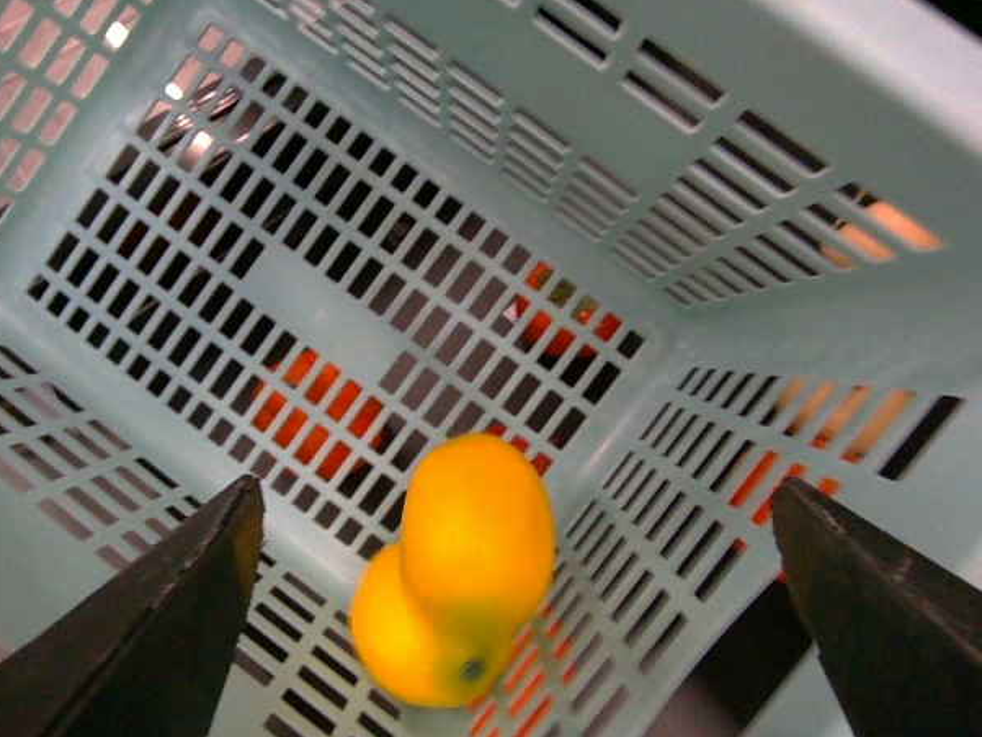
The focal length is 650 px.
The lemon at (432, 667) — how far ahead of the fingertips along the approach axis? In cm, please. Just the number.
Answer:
7.8
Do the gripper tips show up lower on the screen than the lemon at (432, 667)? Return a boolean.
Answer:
False
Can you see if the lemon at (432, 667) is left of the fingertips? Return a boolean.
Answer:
True
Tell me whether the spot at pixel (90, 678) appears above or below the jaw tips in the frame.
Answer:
Below
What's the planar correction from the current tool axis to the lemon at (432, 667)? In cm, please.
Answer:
left 1.8 and down 15.7
